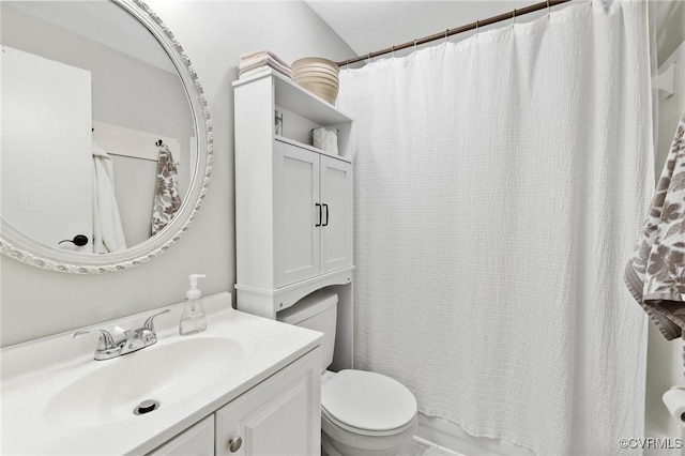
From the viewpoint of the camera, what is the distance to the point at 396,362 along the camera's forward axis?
5.54 feet

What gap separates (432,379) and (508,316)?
51cm

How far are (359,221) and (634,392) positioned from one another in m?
1.37

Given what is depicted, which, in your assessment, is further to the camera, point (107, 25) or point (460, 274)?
point (460, 274)

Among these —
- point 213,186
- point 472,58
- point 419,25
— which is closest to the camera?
point 213,186

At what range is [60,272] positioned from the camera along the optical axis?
2.70 ft

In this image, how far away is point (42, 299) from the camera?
798 millimetres

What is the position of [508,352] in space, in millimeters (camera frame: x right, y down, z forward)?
(768, 576, 1430)

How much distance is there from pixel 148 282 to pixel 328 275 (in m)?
0.75

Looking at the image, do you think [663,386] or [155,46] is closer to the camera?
[155,46]

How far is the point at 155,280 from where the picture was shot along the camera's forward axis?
103 centimetres

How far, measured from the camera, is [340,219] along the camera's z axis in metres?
1.60

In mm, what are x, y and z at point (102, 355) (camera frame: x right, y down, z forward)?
(-643, 342, 829)

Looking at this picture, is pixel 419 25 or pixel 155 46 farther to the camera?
pixel 419 25

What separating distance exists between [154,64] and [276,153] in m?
0.47

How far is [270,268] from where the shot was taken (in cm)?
117

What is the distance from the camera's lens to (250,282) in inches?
48.3

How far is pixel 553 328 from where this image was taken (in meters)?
1.32

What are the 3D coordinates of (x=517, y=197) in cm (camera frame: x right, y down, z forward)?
(79, -14, 140)

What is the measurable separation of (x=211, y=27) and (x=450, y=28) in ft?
4.48

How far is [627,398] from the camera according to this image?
1.22 metres

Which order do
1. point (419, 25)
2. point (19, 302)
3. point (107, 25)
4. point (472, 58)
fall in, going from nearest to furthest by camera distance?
point (19, 302) → point (107, 25) → point (472, 58) → point (419, 25)

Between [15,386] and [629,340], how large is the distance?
1.94 metres
